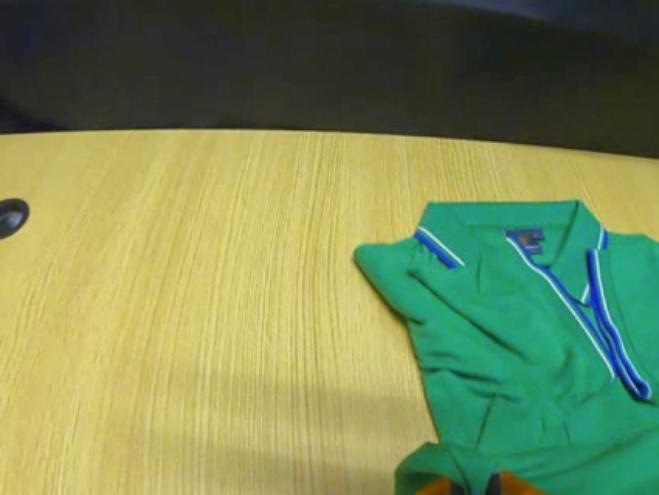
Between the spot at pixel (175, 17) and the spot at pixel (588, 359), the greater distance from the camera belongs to the spot at pixel (175, 17).
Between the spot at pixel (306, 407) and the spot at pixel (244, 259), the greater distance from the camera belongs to the spot at pixel (244, 259).
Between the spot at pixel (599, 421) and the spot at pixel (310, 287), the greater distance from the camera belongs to the spot at pixel (310, 287).
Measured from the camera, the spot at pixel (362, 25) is 0.33 m away.
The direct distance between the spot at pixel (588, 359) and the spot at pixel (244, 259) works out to 0.24 m.
